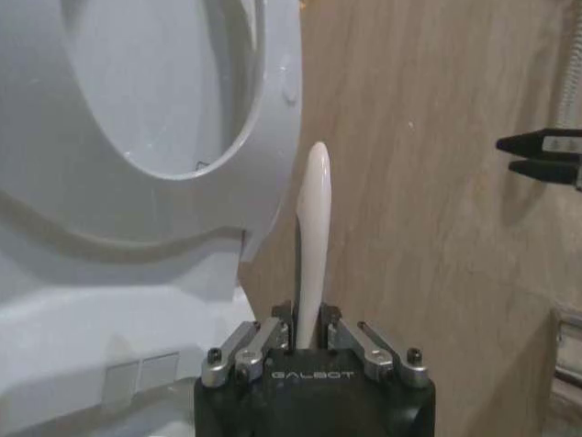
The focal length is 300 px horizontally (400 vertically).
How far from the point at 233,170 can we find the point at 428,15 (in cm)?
54.3

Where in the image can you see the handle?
[315, 218]

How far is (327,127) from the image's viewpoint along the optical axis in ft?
2.48

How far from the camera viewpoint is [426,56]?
634 millimetres

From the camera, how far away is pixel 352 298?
2.188 ft

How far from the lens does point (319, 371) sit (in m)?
0.12

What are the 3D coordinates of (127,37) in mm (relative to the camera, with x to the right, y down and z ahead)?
(-187, -155, 341)

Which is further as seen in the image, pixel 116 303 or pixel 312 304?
pixel 116 303

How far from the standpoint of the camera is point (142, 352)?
1.069ft

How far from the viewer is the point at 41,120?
0.22m

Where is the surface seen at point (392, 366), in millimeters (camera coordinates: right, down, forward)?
(41, 45, 118)

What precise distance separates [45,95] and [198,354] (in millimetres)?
261

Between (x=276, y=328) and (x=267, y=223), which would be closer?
(x=276, y=328)

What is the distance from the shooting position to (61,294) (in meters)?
0.29

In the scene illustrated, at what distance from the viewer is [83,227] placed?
28.4 centimetres

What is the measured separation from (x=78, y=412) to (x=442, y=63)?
28.57 inches

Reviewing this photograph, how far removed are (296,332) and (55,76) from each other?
219 mm

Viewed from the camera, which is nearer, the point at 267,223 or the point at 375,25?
the point at 267,223
